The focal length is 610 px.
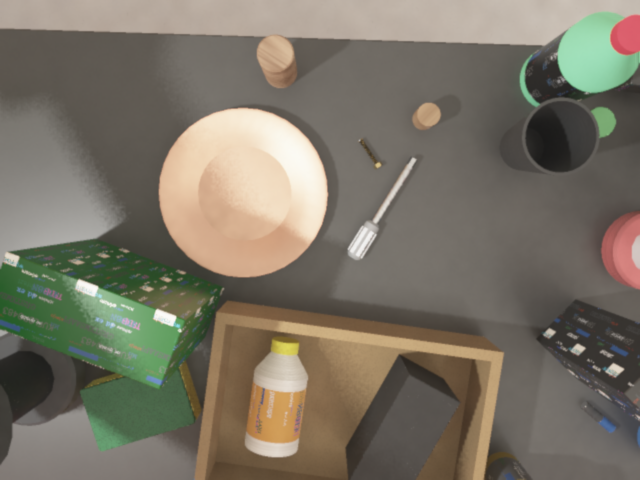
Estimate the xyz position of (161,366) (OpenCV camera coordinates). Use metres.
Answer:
(-0.131, 0.105, 0.507)

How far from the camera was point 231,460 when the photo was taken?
714 millimetres

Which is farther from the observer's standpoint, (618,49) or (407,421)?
(407,421)

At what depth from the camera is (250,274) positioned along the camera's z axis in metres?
0.686

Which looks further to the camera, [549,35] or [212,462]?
[549,35]

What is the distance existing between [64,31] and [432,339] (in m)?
0.532

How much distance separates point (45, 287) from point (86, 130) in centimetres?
25.5

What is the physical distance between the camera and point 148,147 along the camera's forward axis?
2.284 feet

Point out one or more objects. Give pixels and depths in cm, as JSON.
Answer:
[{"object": "sponge", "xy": [139, 407], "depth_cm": 67.4}, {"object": "cylinder", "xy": [277, 60], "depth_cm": 60.4}]

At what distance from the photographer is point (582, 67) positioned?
21.76 inches

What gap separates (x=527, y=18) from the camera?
1383 mm

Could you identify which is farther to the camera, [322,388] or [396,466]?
[322,388]

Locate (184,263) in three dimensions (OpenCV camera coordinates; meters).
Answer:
(-0.156, 0.027, 0.704)

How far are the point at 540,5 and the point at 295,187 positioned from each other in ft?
3.235

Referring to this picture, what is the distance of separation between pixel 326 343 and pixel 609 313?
0.990 ft

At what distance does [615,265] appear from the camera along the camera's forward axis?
671mm

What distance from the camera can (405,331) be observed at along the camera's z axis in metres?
0.672

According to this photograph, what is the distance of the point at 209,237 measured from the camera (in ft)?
2.275
